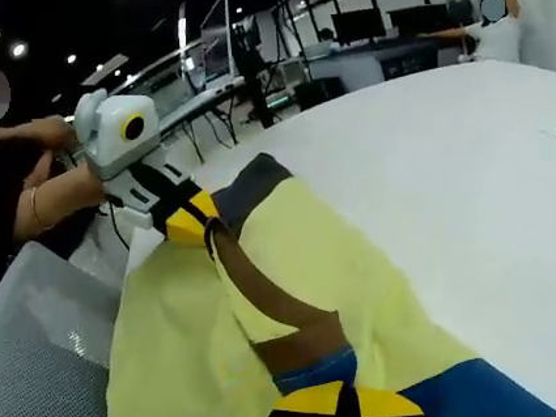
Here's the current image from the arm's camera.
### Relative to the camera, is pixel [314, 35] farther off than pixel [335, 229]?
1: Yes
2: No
1

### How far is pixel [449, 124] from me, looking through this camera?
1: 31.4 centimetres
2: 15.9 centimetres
1

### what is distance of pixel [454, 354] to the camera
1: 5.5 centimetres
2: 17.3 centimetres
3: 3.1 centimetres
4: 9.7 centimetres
4

